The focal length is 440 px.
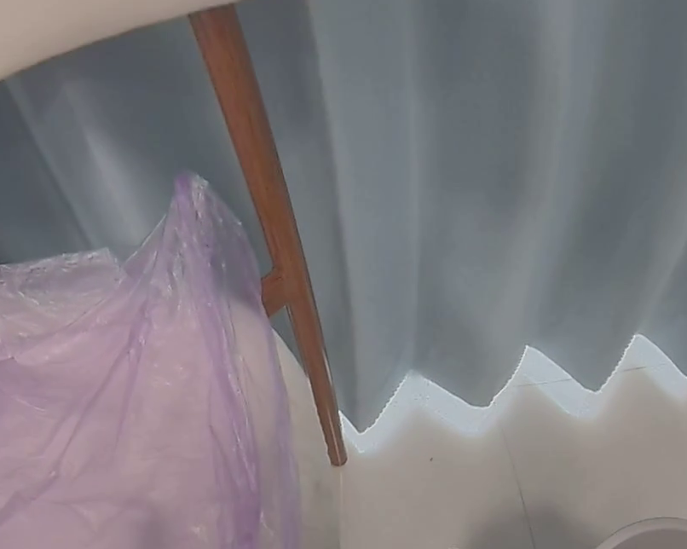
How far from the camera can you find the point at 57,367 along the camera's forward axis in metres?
0.225

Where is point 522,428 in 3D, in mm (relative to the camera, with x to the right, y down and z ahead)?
(295, 233, 678)

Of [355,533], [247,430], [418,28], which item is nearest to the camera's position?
[247,430]

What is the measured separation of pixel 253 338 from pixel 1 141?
370mm

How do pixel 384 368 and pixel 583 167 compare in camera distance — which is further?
pixel 384 368

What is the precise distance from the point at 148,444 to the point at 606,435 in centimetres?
76.2

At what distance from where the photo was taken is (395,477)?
2.069ft

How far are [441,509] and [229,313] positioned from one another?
516 mm

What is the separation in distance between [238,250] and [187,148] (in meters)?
0.177

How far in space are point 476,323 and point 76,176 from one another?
1.666 feet

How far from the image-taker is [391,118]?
1.441 feet

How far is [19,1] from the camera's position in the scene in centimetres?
18.7

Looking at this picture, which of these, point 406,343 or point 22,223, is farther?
point 406,343

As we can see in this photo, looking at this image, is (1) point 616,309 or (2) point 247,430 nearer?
(2) point 247,430

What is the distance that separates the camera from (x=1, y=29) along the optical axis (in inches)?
7.86

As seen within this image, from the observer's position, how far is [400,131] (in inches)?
17.90

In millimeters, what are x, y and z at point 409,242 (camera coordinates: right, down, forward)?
(80, -39, 546)

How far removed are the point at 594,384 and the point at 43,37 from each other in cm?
80.0

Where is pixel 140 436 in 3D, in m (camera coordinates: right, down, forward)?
(-0.101, 0.082, 0.196)

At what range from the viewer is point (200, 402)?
20.7cm

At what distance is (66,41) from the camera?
0.222 metres

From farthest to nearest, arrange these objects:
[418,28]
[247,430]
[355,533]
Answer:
1. [355,533]
2. [418,28]
3. [247,430]

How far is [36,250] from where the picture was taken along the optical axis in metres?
0.445
